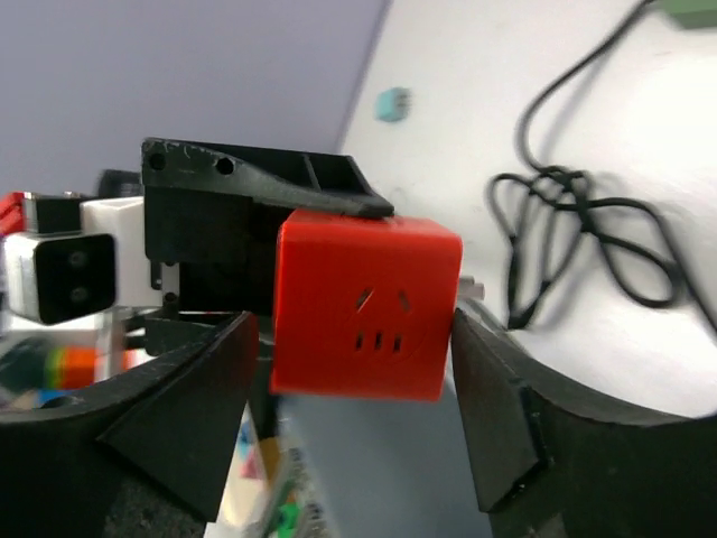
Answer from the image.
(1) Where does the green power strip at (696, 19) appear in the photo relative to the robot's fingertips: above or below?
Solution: The green power strip at (696, 19) appears above the robot's fingertips in the photo.
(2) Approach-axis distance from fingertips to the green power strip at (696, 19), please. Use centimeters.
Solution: Estimated 26.5 cm.
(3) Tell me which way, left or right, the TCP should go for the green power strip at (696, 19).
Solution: Right for the green power strip at (696, 19).
